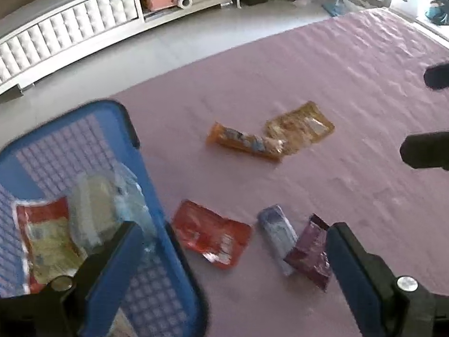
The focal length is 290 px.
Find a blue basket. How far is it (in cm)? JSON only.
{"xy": [163, 304], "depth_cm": 26.3}
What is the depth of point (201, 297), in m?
0.159
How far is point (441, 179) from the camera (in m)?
0.335
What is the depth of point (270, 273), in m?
0.285
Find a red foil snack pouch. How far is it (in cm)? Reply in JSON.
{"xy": [221, 240], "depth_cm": 31.2}
